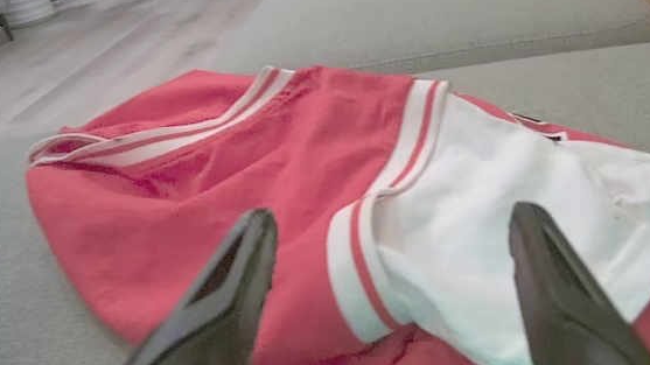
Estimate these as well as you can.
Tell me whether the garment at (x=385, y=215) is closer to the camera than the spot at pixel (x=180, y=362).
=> no
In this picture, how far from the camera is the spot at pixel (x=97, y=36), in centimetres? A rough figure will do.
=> 268 cm
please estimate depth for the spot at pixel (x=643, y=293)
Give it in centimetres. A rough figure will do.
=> 17 cm
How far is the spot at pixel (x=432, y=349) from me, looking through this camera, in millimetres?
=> 179 mm
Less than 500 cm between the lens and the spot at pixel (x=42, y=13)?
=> yes
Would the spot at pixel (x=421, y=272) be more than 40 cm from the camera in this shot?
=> no
